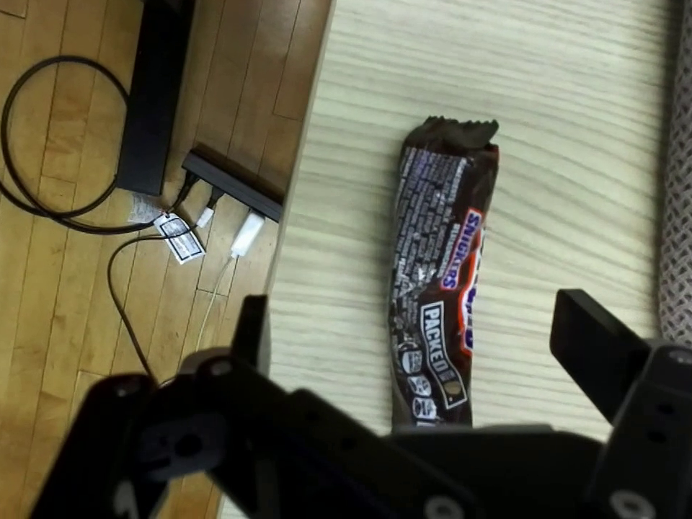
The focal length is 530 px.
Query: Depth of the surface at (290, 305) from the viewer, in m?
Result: Approximately 0.197 m
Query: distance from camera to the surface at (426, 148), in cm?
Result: Approximately 17.1 cm
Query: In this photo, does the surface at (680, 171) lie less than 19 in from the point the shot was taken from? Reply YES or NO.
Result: YES
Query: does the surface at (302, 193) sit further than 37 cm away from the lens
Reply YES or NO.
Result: NO
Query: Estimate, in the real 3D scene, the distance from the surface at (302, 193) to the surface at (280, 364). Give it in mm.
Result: Approximately 66 mm
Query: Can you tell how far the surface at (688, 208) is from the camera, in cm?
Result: Approximately 19.1 cm
